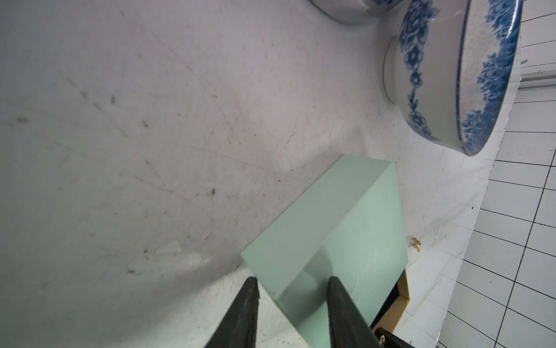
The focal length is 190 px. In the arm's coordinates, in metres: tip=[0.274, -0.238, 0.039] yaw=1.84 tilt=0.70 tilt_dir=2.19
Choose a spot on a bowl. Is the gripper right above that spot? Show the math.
Bowl: at (436, 75)
Going straight down, the gripper lands at: (283, 283)
Offset right in the picture ≈ 0.077 m
Offset up in the picture ≈ 0.092 m
Picture right, in the arm's axes = (cos(yaw), sin(yaw)) = (cos(1.84), sin(1.84)) = (-0.266, 0.964)
Picture up, in the arm's axes = (-sin(yaw), cos(yaw)) = (-0.964, -0.266)
Move = offset right × picture right + offset up × picture up = 0.077 × (-0.266, 0.964) + 0.092 × (-0.964, -0.266) = (-0.109, 0.050) m
Goal = tip + move = (0.274, -0.238) + (-0.109, 0.050) = (0.165, -0.188) m
Distance to move = √((-0.109)² + 0.050²) = 0.120 m
Lined up (within 0.02 m)? 0.120 ≥ 0.02, so no
